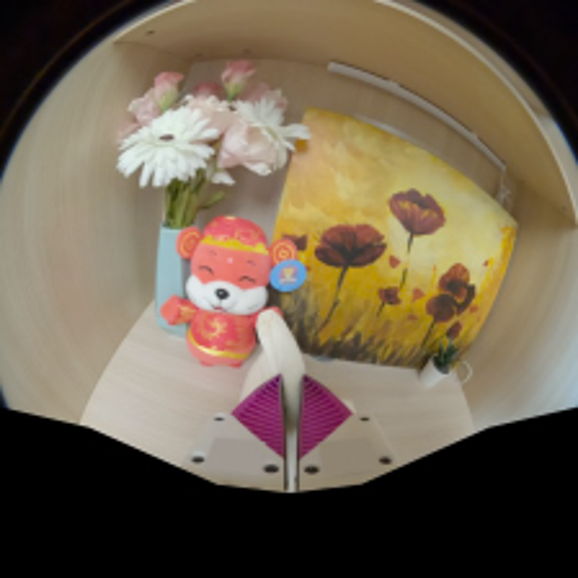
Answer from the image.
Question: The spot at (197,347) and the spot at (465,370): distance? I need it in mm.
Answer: About 577 mm apart.

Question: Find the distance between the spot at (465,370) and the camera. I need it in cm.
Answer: It's roughly 38.9 cm from the lens.

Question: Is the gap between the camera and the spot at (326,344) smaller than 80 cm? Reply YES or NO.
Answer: YES

